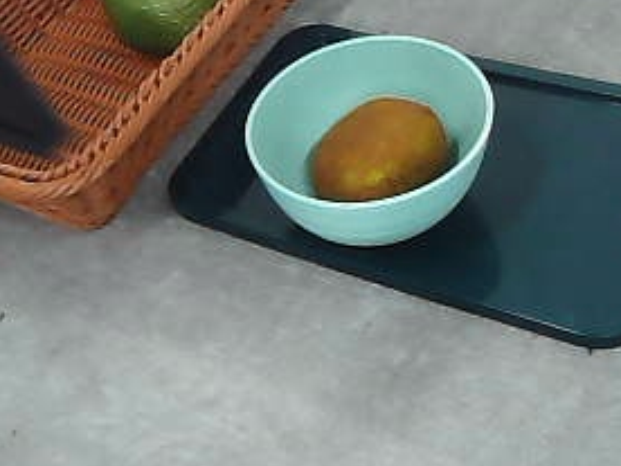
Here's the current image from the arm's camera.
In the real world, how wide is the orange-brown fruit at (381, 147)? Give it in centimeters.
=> About 7.0 cm
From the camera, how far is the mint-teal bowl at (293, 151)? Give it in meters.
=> About 0.526 m
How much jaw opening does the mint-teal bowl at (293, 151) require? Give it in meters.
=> About 0.119 m
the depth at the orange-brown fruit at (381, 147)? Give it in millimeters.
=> About 489 mm
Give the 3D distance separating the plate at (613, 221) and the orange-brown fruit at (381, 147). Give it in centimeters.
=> About 11.9 cm
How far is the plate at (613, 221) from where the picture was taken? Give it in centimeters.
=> About 49.4 cm
